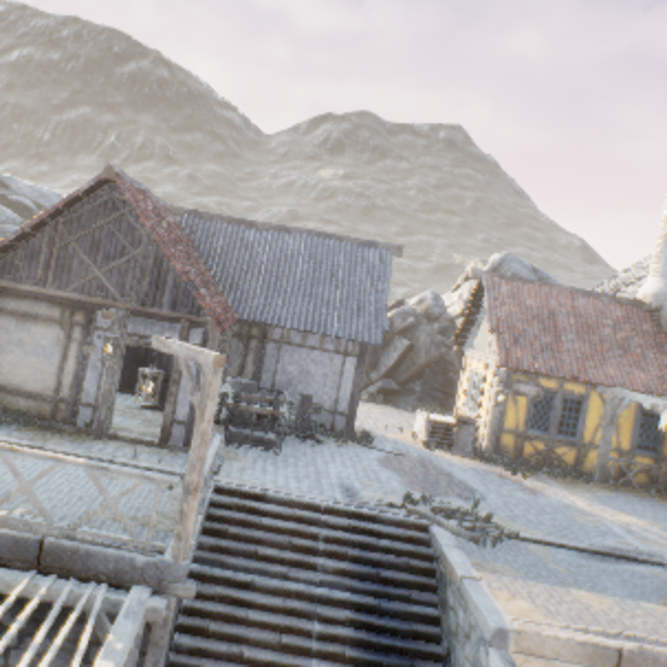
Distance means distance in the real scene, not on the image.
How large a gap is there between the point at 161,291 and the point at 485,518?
8.35m

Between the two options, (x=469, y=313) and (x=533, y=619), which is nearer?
(x=533, y=619)

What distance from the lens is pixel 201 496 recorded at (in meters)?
10.6

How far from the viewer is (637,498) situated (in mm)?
21411

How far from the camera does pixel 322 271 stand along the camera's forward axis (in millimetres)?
22035

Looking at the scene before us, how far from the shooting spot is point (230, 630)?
12117 millimetres

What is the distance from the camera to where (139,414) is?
19.1 meters

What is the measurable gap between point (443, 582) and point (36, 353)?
989cm

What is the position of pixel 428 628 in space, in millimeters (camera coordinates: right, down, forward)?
(1569, 5050, 12993)

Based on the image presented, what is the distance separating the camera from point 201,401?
10.1 meters

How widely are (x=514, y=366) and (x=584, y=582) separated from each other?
31.0ft

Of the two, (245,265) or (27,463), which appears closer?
(27,463)

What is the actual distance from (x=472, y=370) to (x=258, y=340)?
26.0 feet

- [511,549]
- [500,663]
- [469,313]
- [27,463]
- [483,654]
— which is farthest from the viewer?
[469,313]

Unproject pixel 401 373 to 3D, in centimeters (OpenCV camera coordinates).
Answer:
(282, 159, 3116)

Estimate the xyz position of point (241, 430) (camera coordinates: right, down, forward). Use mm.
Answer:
(-2564, 2544, 19174)

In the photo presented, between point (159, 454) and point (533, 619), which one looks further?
point (159, 454)

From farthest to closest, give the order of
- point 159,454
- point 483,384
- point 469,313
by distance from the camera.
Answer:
point 469,313 > point 483,384 > point 159,454

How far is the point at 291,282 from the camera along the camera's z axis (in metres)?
21.6

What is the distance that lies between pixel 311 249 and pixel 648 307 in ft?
37.7

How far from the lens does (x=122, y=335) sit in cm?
1567

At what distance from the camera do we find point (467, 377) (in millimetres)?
25386

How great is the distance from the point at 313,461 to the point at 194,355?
327 inches
